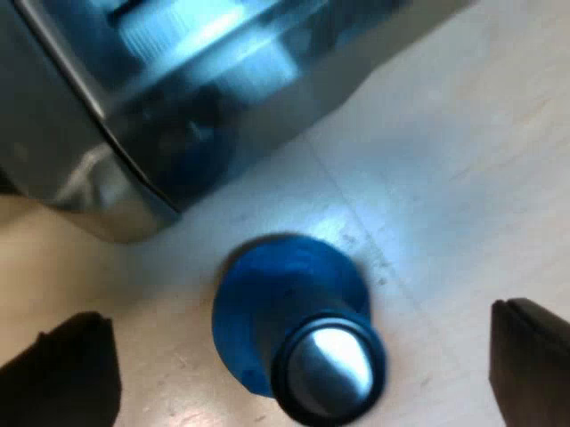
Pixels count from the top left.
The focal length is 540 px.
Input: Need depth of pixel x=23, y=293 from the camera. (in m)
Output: ~0.168 meters
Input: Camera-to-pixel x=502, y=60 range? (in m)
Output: ~0.183 meters
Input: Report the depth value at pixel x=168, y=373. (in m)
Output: ~0.176 meters
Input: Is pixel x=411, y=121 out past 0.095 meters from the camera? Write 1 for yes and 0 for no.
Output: 1
